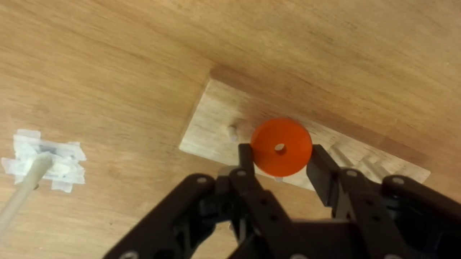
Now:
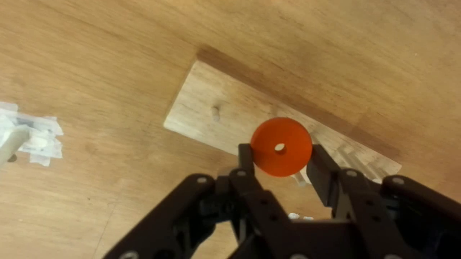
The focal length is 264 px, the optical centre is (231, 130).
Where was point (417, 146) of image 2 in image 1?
[447, 156]
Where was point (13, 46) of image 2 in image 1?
[37, 73]
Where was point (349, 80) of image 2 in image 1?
[378, 93]
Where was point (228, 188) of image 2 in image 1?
on the gripper
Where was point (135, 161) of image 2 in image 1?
[159, 184]
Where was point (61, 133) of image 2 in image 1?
[84, 158]
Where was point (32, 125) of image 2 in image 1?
[55, 152]
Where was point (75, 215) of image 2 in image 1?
[97, 241]
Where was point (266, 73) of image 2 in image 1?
[294, 89]
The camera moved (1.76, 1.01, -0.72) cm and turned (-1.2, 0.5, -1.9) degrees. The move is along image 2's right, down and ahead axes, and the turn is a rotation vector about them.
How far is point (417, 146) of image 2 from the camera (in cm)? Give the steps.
In image 1: (447, 156)
Lens distortion: small
With the camera's turn undone = (447, 156) rotated by (1.2, -0.5, 1.9) degrees = (442, 157)
Parallax in x = 442 - 417 = 25 px
Pixels from centre = 442 - 231 = 211 px
Depth = (focal length · move right - pixels from centre · move ahead) / parallax = (264 · 1.76 - 211 · (-0.72)) / 25 = (464.64 - (-151.92)) / 25 = 616.56 / 25 = 24.7 cm
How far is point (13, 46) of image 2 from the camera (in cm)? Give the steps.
In image 1: (37, 73)
Lens distortion: small
With the camera's turn undone = (37, 73) rotated by (1.2, -0.5, 1.9) degrees = (35, 60)
Parallax in x = 35 - 13 = 22 px
Pixels from centre = 35 - 231 = -196 px
Depth = (focal length · move right - pixels from centre · move ahead) / parallax = (264 · 1.76 - (-196) · (-0.72)) / 22 = (464.64 - 141.12) / 22 = 323.52 / 22 = 14.7 cm
